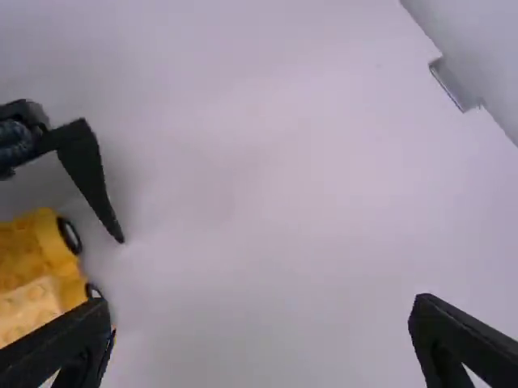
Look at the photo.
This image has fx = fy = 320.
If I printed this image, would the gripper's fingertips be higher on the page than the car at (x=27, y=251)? no
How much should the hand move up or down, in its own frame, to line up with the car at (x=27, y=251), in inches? down by 1.7 in
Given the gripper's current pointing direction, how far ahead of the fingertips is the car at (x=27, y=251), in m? ~0.089 m
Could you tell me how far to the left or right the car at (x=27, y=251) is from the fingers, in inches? left by 5.7 in
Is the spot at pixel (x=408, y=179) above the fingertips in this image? yes
